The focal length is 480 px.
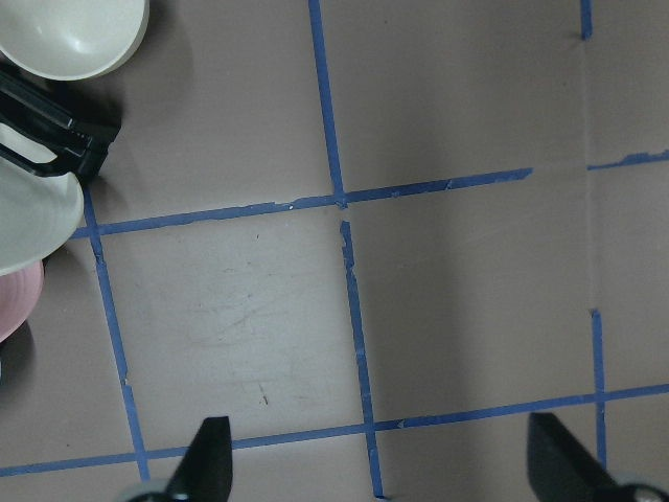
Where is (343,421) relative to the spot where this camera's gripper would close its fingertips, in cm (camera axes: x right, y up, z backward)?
(-0.6, -11.8, -34.2)

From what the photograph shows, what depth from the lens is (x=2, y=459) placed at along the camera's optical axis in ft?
1.65

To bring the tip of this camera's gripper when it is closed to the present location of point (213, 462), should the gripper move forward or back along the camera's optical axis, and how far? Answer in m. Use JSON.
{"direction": "back", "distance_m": 0.033}

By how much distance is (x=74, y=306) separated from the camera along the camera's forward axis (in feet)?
1.57

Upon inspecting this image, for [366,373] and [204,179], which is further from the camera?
[366,373]

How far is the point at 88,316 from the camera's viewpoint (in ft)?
1.57

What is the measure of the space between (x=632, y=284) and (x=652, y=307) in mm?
33

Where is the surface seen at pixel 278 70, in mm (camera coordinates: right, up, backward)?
(-54, 168, -446)

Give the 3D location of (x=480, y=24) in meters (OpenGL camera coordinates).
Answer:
(0.131, 0.209, -0.443)

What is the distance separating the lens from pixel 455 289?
0.48 meters

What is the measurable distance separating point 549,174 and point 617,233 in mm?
91

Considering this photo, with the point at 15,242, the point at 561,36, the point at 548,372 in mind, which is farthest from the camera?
the point at 548,372

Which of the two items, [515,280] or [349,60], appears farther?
[515,280]

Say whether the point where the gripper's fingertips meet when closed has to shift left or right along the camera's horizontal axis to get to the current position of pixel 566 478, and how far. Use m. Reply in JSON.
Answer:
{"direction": "right", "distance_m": 0.044}

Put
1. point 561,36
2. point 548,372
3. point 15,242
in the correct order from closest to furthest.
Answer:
point 15,242 → point 561,36 → point 548,372

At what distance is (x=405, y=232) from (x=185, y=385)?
0.27 m

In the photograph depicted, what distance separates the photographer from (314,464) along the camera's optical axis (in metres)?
0.51

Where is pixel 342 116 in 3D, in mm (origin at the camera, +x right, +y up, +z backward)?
(5, 128, -454)

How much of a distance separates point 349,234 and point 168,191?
177 mm

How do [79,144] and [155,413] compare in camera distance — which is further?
[155,413]

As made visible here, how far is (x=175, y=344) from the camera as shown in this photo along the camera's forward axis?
1.595 ft

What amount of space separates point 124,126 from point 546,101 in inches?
15.50

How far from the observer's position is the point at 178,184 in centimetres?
46.1

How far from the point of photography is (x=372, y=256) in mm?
475

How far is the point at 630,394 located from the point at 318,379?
0.33 meters

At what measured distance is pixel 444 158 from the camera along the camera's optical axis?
1.512 feet

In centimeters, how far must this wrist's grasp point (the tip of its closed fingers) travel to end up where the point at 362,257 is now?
32.0
